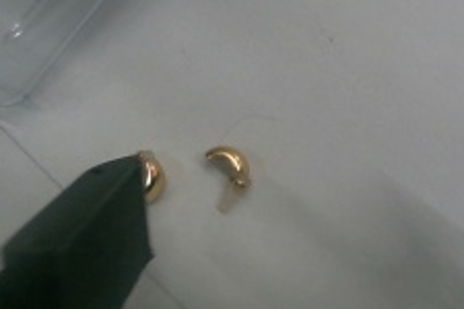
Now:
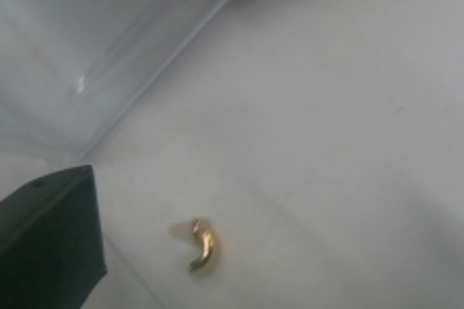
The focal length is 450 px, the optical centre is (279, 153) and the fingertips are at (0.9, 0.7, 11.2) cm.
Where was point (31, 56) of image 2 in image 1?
out of view
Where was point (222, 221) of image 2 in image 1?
[167, 152]
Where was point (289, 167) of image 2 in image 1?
[230, 100]
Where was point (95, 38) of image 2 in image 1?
out of view
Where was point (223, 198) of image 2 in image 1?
[166, 132]
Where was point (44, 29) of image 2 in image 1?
out of view
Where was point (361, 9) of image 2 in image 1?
out of view
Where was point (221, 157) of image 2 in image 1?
[162, 94]
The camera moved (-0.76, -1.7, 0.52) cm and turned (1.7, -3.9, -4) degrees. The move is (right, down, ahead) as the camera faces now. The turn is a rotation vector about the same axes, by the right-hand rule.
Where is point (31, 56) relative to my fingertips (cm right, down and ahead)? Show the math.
Match in image 1: out of view, so can't triangulate
Estimated depth ≈ 14.3 cm
Right of the camera = (x − centre x) × depth ÷ focal length = (31 − 279) × 14.3 ÷ 450 = -7.9 cm
Down from the camera = (y − centre y) × depth ÷ focal length = (56 − 153) × 14.3 ÷ 450 = -3.1 cm
Offset = (right, down, depth) − fingertips = (-7.9, -3.1, 14.3) − (0.9, 0.7, 11.2) = (-8.8, -3.8, 3.1) cm
Would closing now pinch that exact spot? no
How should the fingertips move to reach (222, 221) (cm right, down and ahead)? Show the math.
Match in image 1: (167, 152)
Lens distortion: small
Without the rotation = (167, 152) rotated by (-1.7, 3.9, 4) degrees = (199, 159)
Disparity in y = 159 − 221 = -62 px
Pixels from centre = 159 − 153 = 6 px
Depth = (focal length × move down − pixels from centre × move ahead) ÷ disparity = (450 × (-1.7) − 6 × 0.52) ÷ (-62) = (-765 − 3.12) ÷ (-62) = -768.12 ÷ (-62) = 12.4 cm
Right of the camera = (x − centre x) × depth ÷ focal length = (222 − 279) × 12.4 ÷ 450 = -1.6 cm
Down from the camera = (y − centre y) × depth ÷ focal length = (221 − 153) × 12.4 ÷ 450 = 1.9 cm
Offset = (right, down, depth) − fingertips = (-1.6, 1.9, 12.4) − (0.9, 0.7, 11.2) = (-2.5, 1.2, 1.2) cm
Would closing now pinch that exact spot? maybe
